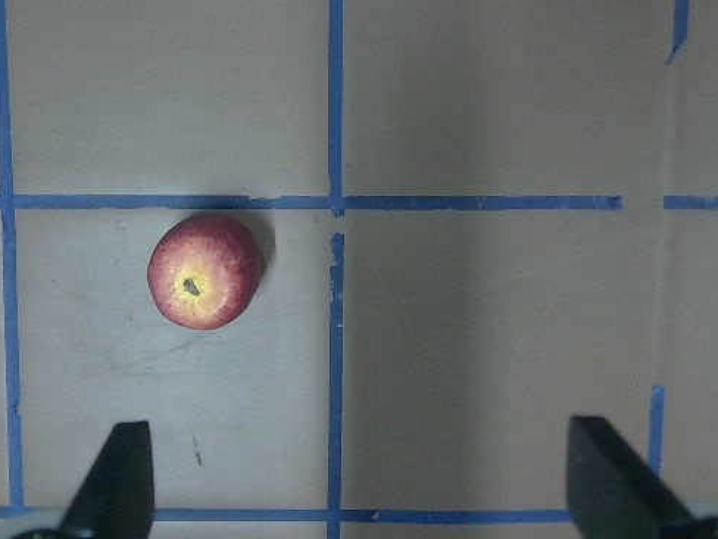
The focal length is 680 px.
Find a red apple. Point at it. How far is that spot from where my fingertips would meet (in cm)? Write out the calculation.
Where the fingertips would meet: pixel (355, 433), depth ≈ 16.0 cm
Red apple: pixel (205, 267), depth ≈ 44.2 cm
Ahead = object depth − fingertip depth = 44.2 − 16.0 = 28.2 cm
Right of the fingertips ≈ -7.5 cm
Down from the fingertips ≈ -0.6 cm
Distance = √(ahead² + right² + down²) = √(28.2² + (-7.5)² + (-0.6)²) = 29.2 cm
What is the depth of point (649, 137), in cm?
49.0
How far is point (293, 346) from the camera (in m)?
0.508
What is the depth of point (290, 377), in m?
0.510
